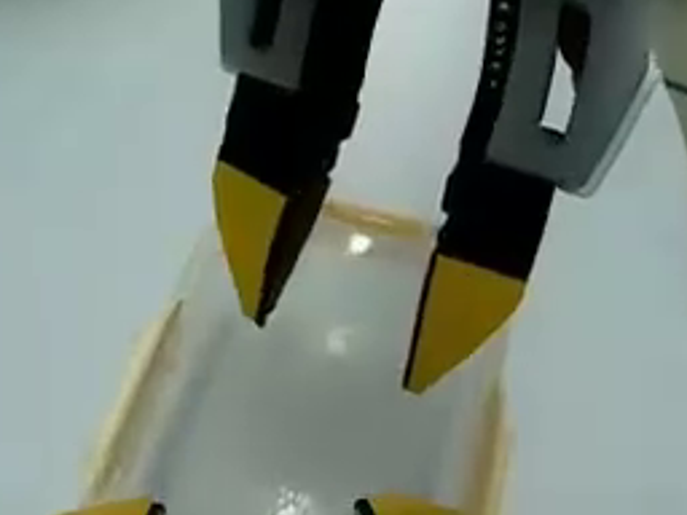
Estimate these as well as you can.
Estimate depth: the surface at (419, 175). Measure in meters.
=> About 0.305 m from the camera.
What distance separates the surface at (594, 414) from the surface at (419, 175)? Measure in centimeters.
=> Somewhere around 15.4 cm.
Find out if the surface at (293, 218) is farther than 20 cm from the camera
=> No
